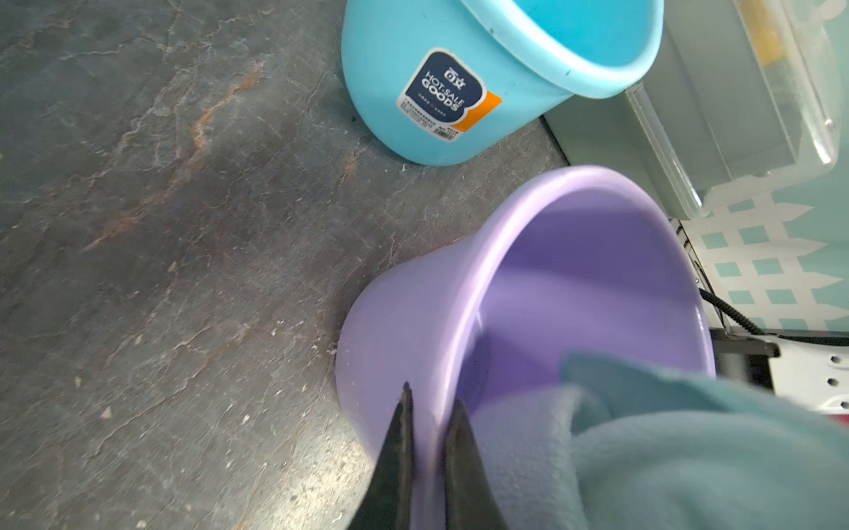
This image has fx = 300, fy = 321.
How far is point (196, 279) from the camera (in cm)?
21.2
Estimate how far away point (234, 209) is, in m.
0.230
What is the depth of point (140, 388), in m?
0.191
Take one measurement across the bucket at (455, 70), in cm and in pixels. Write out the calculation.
Real size ≈ 21.5 cm
Edges: (346, 82), (633, 82)
Apparent size = 633 - 346 = 287 px
